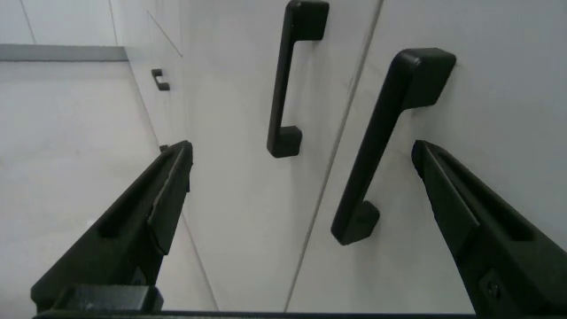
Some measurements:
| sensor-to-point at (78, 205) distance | 88.7 cm |
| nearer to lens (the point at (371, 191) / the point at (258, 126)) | the point at (371, 191) |
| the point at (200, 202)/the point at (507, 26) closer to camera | the point at (507, 26) |
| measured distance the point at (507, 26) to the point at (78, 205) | 107.2 cm |
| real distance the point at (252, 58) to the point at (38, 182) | 103.7 cm |
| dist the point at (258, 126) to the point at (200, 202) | 33.1 cm |
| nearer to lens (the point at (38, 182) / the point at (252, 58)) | the point at (252, 58) |
